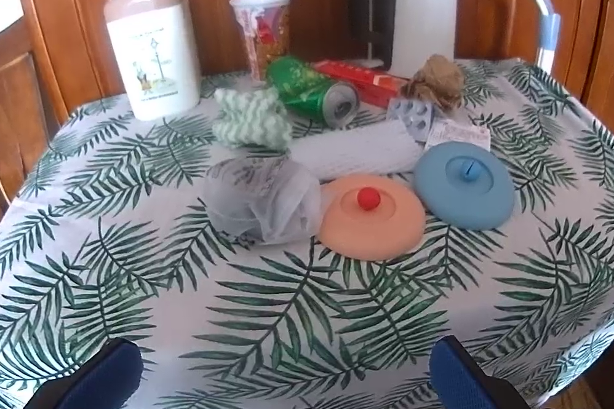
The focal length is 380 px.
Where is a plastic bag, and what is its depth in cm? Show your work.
Pixel: (264, 200)
Opposite edges: (205, 200), (320, 200)
Span in pixels = 320 - 205 = 115 px
Physical span: about 8.3 cm
Distance = focal length * physical span / span in pixels = 380 * 8.3 / 115 = 27.4 cm
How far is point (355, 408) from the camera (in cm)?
33.7
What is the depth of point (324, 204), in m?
0.306
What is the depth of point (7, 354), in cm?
23.6
